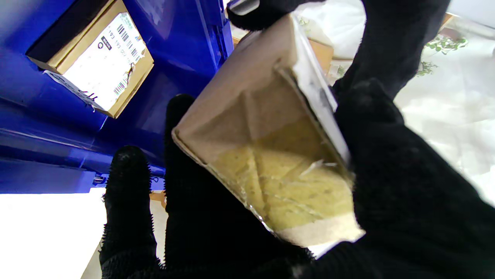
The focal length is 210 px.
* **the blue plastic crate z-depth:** 22.7 cm.
